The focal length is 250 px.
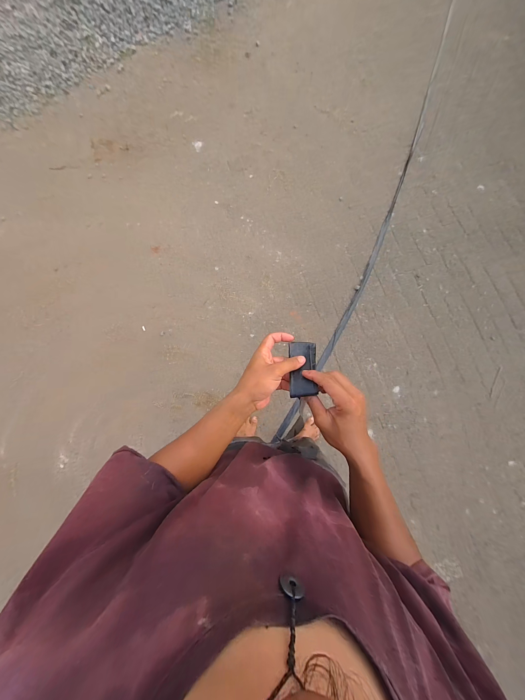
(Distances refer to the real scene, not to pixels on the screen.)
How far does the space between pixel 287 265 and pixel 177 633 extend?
4.938ft

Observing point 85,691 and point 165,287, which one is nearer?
point 85,691

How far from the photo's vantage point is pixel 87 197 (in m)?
1.601

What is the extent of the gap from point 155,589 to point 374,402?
132.9cm

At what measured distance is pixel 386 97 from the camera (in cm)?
177.4

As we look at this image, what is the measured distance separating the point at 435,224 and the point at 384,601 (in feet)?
6.397

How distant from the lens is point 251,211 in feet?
5.189

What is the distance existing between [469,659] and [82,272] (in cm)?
195.1

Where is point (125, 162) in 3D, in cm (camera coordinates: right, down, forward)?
(-93.0, -126.7, 166.2)

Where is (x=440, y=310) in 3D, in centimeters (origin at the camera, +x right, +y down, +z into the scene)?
(102.3, -22.6, 141.2)

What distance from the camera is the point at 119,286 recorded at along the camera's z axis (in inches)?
58.04

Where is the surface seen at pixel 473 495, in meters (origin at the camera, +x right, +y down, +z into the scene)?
(1.063, 0.731, 1.239)

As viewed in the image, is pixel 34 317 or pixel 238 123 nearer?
pixel 34 317

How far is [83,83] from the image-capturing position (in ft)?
5.882

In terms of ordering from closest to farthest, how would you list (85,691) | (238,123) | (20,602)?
(85,691), (20,602), (238,123)

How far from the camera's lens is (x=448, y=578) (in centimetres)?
119.3

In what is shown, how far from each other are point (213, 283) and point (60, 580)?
4.625ft

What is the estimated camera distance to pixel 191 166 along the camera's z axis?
165.4 cm

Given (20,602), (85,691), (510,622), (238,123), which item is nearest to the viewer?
(85,691)

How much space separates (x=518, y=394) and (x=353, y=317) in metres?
0.921

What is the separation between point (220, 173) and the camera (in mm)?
1637

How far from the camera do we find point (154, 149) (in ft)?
5.533

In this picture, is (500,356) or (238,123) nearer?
(500,356)
